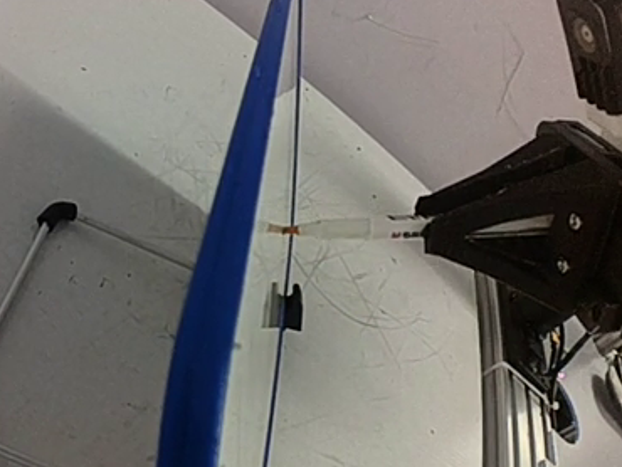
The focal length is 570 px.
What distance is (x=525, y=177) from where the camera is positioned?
9.41 inches

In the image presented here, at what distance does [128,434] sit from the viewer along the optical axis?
0.824 ft

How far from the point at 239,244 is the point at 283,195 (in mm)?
423

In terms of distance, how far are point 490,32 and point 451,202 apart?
52.0 centimetres

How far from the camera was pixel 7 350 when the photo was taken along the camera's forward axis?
9.21 inches

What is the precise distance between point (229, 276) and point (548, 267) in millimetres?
209

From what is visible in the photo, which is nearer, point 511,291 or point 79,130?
point 79,130

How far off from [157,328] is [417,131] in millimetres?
528

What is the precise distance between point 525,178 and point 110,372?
216 mm

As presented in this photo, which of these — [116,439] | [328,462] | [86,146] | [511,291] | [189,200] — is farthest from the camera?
[511,291]

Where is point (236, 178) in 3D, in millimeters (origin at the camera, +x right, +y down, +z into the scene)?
(-10, -7, 74)

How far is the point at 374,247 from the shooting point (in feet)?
1.757

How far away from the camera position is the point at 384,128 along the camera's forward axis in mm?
748

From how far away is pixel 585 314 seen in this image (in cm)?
23.2

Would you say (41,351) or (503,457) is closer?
(41,351)

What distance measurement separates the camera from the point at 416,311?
20.22 inches

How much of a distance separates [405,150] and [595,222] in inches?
21.57

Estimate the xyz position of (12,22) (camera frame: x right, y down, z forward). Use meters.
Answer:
(-0.232, -0.173, 0.392)

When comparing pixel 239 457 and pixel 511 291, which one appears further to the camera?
pixel 511 291

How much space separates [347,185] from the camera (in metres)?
0.583

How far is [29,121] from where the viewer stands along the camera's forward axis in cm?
33.6

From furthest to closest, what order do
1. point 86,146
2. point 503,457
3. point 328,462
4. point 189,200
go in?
point 503,457, point 189,200, point 86,146, point 328,462

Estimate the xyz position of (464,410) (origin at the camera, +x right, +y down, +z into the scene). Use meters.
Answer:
(0.135, 0.149, 0.466)
